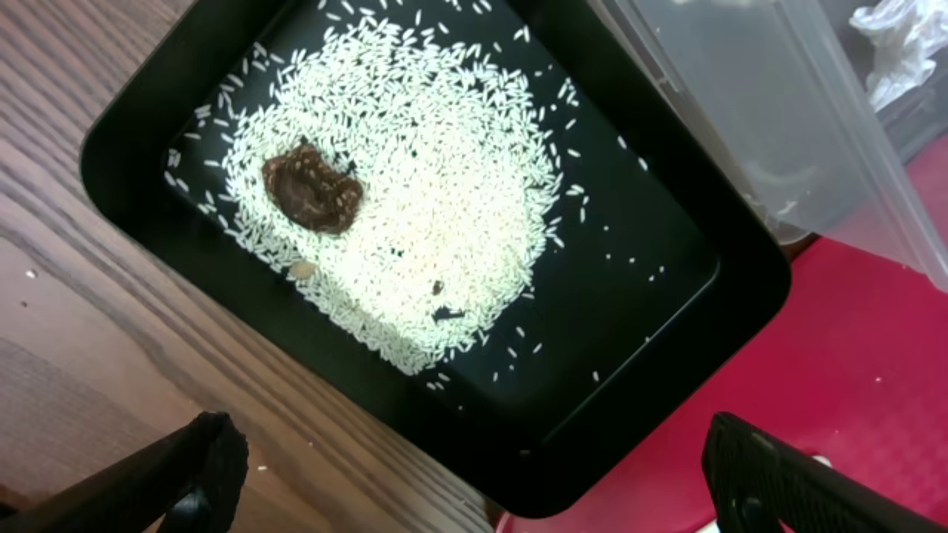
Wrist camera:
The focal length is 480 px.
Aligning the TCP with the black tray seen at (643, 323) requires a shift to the right.
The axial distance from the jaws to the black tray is 158 mm.
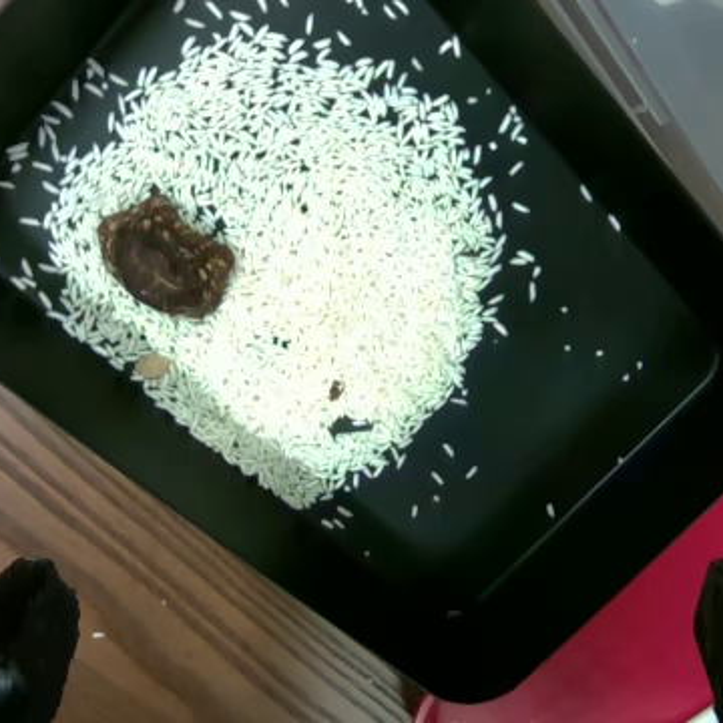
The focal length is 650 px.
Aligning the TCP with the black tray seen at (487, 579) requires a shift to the right.
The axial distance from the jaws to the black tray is 141 mm.
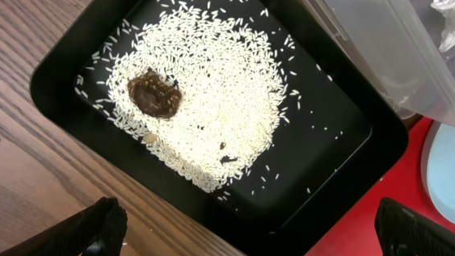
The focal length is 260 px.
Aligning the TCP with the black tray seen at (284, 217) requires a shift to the right.
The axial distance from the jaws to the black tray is 138 mm.
